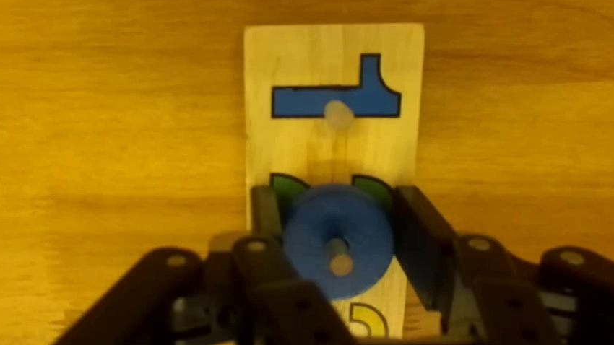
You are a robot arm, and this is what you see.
the depth at the blue disc in metres? Answer "not visible" if you can't see it. Around 0.156 m.
Checking: how far is point (x=55, y=185) from my camera right now in metres? Around 0.172 m.
Find the distance between point (x=15, y=15) and point (x=73, y=13). In metres, please. Around 0.018 m.
What is the distance between the narrow light wood board near (x=289, y=150) and point (x=284, y=341), measured point to point in metres? Answer "not visible" if you can't see it. Around 0.085 m.
